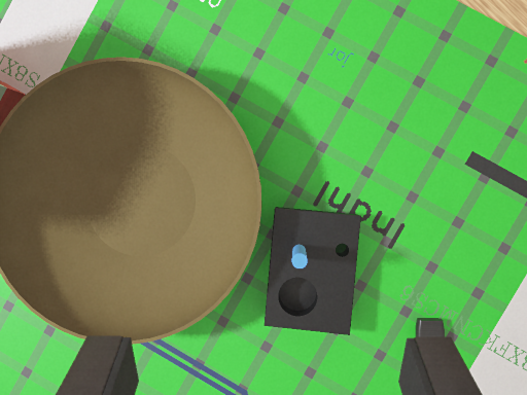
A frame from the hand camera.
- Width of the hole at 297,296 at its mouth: 23 mm
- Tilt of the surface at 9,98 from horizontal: 90 deg
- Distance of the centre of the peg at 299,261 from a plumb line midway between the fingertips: 11 mm
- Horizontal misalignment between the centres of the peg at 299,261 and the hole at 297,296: 27 mm
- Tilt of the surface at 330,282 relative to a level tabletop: 0 deg
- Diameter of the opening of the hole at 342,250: 8 mm
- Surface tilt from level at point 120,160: 0 deg
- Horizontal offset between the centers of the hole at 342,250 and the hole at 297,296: 38 mm
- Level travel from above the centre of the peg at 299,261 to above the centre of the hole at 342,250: 25 mm
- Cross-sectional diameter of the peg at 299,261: 8 mm
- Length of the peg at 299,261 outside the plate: 41 mm
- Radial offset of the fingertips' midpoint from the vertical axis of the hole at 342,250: 35 mm
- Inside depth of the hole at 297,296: 13 mm
